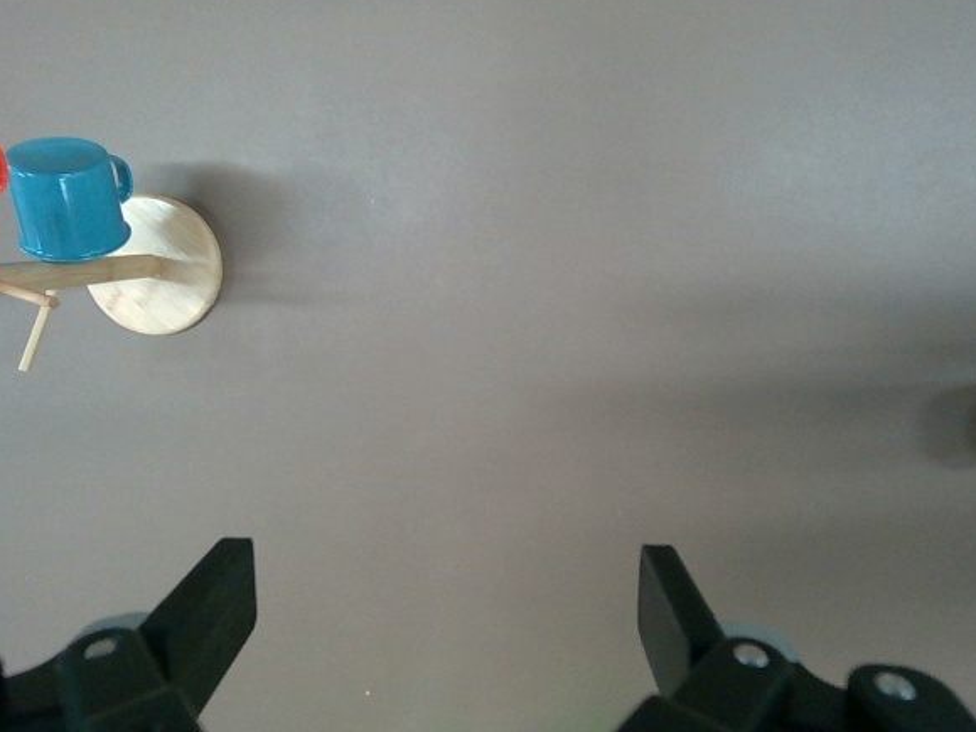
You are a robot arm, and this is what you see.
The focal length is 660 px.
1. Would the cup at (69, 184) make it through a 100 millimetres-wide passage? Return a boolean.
True
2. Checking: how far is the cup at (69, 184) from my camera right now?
Roughly 439 millimetres
